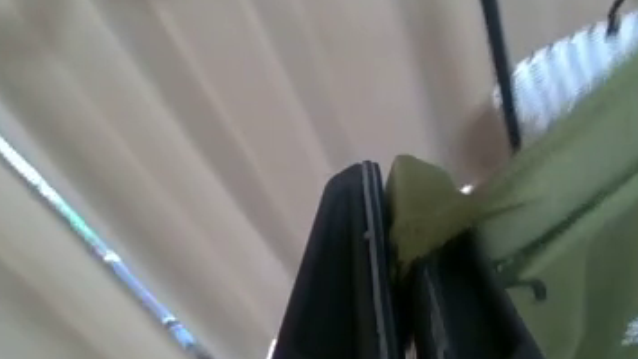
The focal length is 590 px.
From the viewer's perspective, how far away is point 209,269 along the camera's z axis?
3.460ft

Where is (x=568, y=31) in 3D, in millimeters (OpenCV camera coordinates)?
(516, -308, 1225)

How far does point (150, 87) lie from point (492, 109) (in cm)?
69.7

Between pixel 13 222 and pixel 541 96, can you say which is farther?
pixel 541 96

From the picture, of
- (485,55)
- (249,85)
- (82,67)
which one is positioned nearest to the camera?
(82,67)

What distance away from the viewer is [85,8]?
74.5 centimetres

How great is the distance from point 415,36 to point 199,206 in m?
0.47

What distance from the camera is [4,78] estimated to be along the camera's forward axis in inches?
29.25

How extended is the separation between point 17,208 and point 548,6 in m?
1.01

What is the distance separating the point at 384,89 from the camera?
1.06 metres

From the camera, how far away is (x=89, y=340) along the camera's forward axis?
101.8cm

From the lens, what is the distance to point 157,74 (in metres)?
0.84

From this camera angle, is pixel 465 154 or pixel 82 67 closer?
pixel 82 67

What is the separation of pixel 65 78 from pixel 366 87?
0.49 meters

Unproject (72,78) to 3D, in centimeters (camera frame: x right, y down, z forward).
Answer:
(-32.8, -13.4, 80.2)

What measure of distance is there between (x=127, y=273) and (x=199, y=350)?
0.789ft

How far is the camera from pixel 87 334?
100.8 cm

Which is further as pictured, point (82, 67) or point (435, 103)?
point (435, 103)

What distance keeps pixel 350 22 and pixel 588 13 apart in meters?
0.59

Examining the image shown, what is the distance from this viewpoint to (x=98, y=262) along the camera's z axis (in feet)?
2.97

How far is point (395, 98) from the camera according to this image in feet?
3.55

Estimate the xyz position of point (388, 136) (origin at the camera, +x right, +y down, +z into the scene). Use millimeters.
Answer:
(129, -82, 1119)

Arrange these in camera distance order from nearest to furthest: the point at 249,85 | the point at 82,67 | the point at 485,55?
1. the point at 82,67
2. the point at 249,85
3. the point at 485,55
